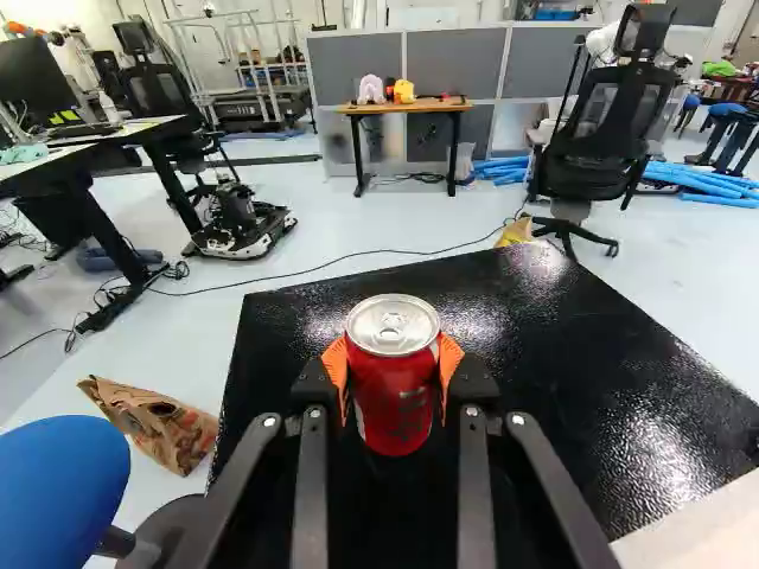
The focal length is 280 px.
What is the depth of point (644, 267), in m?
1.677
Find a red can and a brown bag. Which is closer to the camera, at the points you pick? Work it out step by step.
Red can: pixel (391, 328), depth ≈ 16.9 cm
Brown bag: pixel (174, 433), depth ≈ 82.8 cm
Compare the depths: 16.9 < 82.8
Closer to the camera: red can
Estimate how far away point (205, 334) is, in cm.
140.2
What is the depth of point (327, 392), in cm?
13.4
